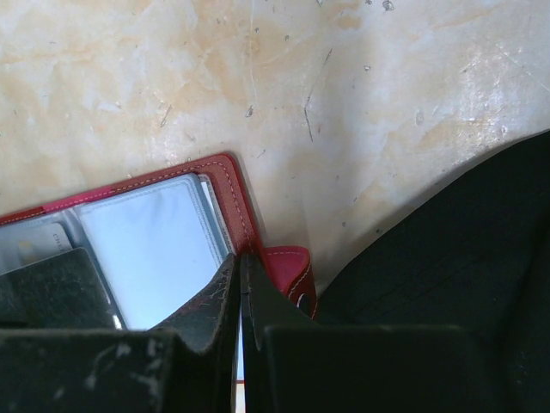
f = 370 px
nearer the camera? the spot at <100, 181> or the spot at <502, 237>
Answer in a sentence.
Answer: The spot at <502, 237> is nearer the lens.
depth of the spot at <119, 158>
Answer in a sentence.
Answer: It's roughly 154mm from the lens.
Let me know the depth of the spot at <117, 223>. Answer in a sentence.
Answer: The camera is 156mm from the spot at <117, 223>.
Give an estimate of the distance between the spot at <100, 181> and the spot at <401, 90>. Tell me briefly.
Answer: roughly 127mm
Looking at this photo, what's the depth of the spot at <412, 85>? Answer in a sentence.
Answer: It's about 118mm away.
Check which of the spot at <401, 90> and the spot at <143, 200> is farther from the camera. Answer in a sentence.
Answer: I think the spot at <143, 200>.
